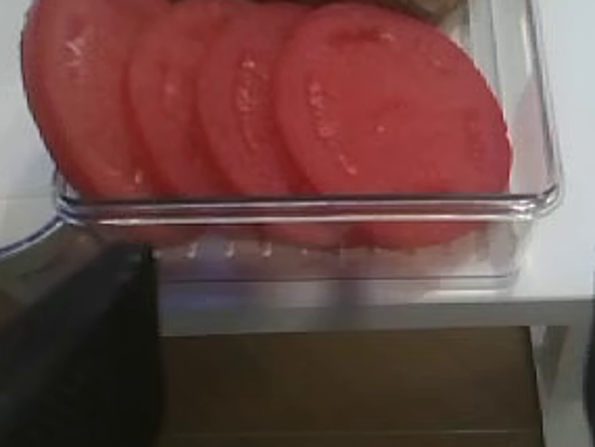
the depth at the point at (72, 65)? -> 292 mm
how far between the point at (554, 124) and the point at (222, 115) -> 104 mm
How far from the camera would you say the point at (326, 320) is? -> 307 mm
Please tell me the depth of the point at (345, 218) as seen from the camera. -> 271 mm
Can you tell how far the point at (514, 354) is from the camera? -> 1107 mm
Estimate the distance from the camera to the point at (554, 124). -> 313 mm
